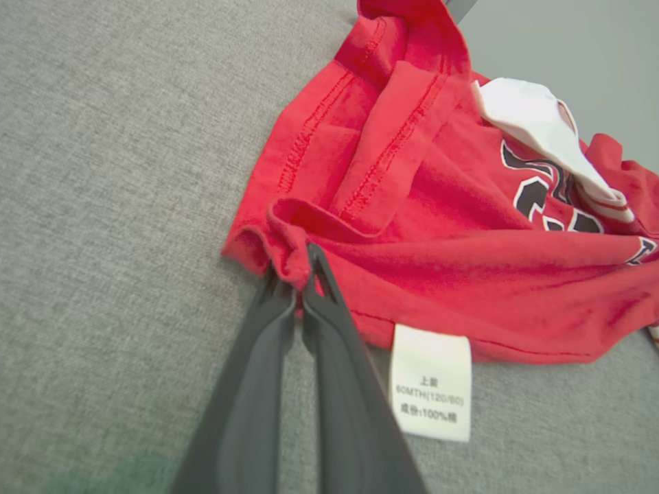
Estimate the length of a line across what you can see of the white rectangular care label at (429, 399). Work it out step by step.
Real size ≈ 3.2 cm
Opposite edges: (428, 437), (432, 333)
Apparent size = sqrt((432 - 428)^2 + (437 - 333)^2) = 104 px
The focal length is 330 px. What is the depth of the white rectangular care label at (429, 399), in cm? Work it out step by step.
Distance from the camera = focal length * real size / apparent size = 330 * 3.2 / 104 = 10.2 cm
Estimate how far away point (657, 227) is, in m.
0.206
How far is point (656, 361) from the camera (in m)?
0.185
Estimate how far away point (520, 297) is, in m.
0.153
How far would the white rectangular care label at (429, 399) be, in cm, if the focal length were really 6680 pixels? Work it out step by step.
Distance from the camera = focal length * real size / apparent size = 6680 * 3.2 / 104 = 205.5 cm
